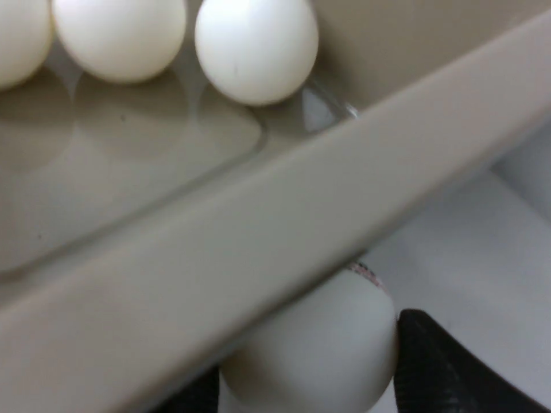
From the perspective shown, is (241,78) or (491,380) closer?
(491,380)

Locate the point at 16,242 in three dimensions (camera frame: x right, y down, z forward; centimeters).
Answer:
(-6.5, 0.9, 13.3)

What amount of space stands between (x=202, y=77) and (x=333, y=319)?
0.357ft

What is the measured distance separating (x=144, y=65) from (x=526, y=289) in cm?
13.6

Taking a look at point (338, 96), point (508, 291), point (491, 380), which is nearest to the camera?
point (491, 380)

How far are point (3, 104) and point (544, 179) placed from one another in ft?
0.583

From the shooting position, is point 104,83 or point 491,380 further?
point 104,83

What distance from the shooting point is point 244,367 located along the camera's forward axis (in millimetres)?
95

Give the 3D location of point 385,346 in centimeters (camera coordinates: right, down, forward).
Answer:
(2.1, 2.7, 9.9)

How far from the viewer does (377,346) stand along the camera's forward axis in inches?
3.83

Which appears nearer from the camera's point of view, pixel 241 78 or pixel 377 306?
pixel 377 306

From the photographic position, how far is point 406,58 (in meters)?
0.176

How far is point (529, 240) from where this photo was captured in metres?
0.166

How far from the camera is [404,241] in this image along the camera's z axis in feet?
0.523

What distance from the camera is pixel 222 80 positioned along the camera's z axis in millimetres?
164

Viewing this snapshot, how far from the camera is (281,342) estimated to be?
9.3cm

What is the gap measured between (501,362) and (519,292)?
0.079 ft

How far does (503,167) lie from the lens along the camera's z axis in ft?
0.599

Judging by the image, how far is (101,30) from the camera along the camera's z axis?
15.5cm

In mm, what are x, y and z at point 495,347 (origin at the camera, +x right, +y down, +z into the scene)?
(61, 40, 144)

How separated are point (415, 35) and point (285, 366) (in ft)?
0.405

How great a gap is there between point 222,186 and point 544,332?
10.3cm

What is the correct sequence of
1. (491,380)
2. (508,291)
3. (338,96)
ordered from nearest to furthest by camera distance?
1. (491,380)
2. (508,291)
3. (338,96)
